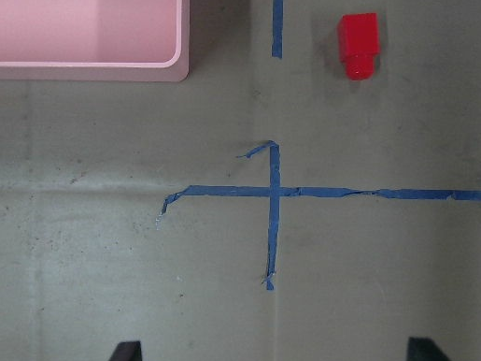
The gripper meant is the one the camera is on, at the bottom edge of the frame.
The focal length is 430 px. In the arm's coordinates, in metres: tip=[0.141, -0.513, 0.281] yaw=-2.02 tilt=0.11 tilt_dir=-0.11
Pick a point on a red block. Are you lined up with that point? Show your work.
Red block: at (357, 29)
Going straight down, the gripper lands at: (263, 251)
Error right in the picture ≈ 0.091 m
Error up in the picture ≈ 0.210 m
Picture right, in the arm's axes = (cos(yaw), sin(yaw)) = (cos(-2.02), sin(-2.02)) = (-0.434, -0.901)
Picture up, in the arm's axes = (-sin(yaw), cos(yaw)) = (0.901, -0.434)
Move = error right × picture right + error up × picture up = 0.091 × (-0.434, -0.901) + 0.210 × (0.901, -0.434) = (0.150, -0.173) m
Target = tip + move = (0.141, -0.513) + (0.150, -0.173) = (0.291, -0.686) m
Distance to move = √(0.150² + (-0.173)²) = 0.229 m
Lined up (within 0.02 m)? 0.229 ≥ 0.02, so no
